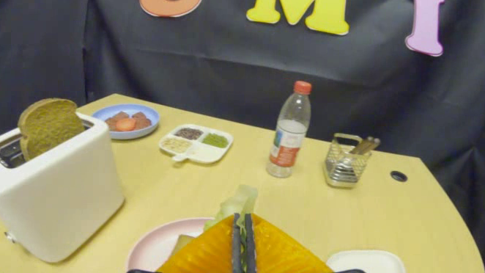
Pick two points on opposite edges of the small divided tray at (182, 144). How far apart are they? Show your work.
Real size ~ 17.5 cm
Edge pixels: (160, 141), (231, 145)
Apparent size = sqrt((231 - 160)**2 + (145 - 141)**2) = 71 px
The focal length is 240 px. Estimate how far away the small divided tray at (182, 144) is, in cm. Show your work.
Distance from the camera = focal length * real size / apparent size = 240 * 17.5 / 71 = 59.2 cm
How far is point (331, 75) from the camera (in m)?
0.762
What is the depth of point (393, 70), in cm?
71.1
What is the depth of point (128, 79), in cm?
87.1
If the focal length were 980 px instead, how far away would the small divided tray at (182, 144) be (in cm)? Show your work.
Distance from the camera = focal length * real size / apparent size = 980 * 17.5 / 71 = 241.5 cm
